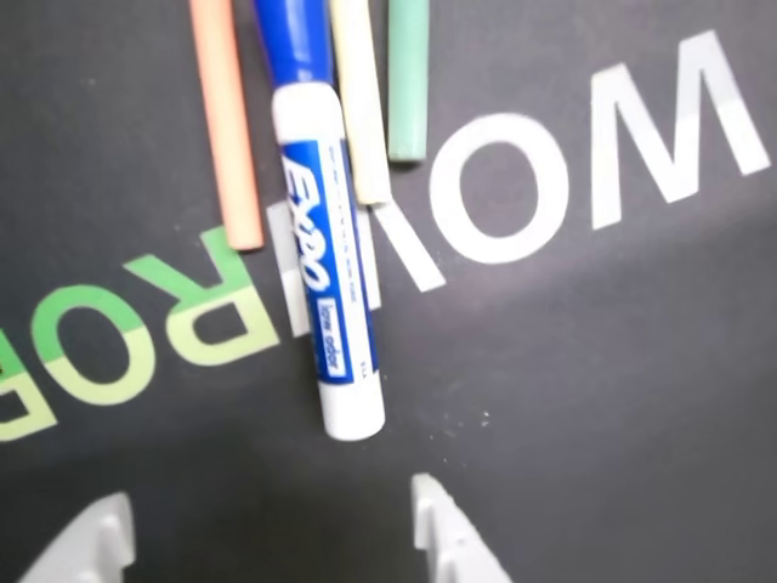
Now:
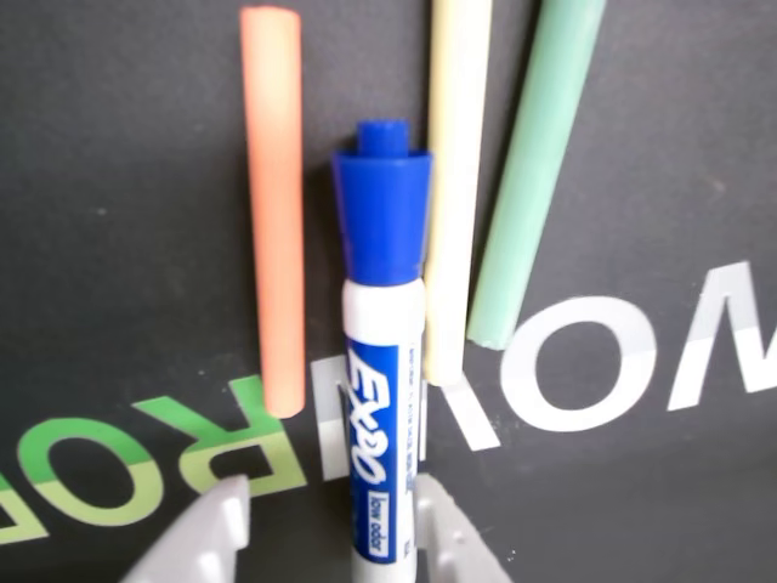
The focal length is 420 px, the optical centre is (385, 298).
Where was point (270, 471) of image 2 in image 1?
[245, 330]
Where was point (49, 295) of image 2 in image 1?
[56, 166]
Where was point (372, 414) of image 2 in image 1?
[307, 214]
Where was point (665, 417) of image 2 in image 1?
[593, 237]
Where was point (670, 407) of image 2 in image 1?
[595, 225]
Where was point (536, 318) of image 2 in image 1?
[450, 142]
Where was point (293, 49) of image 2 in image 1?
out of view
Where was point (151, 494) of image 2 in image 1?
[144, 364]
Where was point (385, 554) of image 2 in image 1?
[343, 372]
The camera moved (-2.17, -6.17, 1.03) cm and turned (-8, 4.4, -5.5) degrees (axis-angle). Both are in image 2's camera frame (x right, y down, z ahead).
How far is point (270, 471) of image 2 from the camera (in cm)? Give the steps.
Same point in image 1: (245, 330)
Lens distortion: small
Without the rotation = (245, 330) rotated by (8, -4.4, 5.5) degrees = (208, 256)
Disparity in y = 256 − 471 = -215 px
Pixels from centre = 256 − 298 = -42 px
Depth = (focal length × move down − pixels from centre × move ahead) ÷ disparity = (420 × (-6.17) − (-42) × 1.03) ÷ (-215) = (-2591.4 − (-43.26)) ÷ (-215) = -2548.14 ÷ (-215) = 11.9 cm
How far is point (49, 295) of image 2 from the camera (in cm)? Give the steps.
Same point in image 1: (56, 166)
Lens distortion: small
Without the rotation = (56, 166) rotated by (8, -4.4, 5.5) degrees = (-4, 48)
Disparity in y = 48 − 295 = -247 px
Pixels from centre = 48 − 298 = -250 px
Depth = (focal length × move down − pixels from centre × move ahead) ÷ disparity = (420 × (-6.17) − (-250) × 1.03) ÷ (-247) = (-2591.4 − (-257.5)) ÷ (-247) = -2333.9 ÷ (-247) = 9.4 cm
